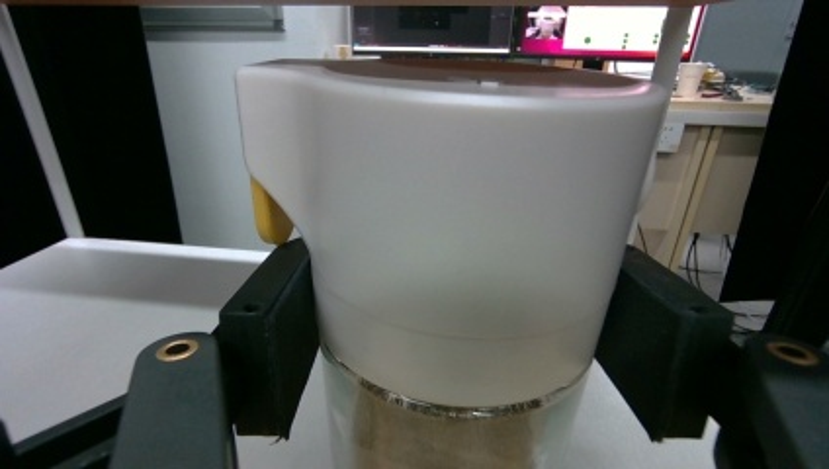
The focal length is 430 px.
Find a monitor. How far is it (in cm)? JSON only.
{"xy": [392, 30], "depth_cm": 150.7}
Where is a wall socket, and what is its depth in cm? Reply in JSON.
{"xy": [671, 147], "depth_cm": 121.9}
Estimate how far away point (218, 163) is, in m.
1.42
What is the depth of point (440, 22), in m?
1.49
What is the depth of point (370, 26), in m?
1.51
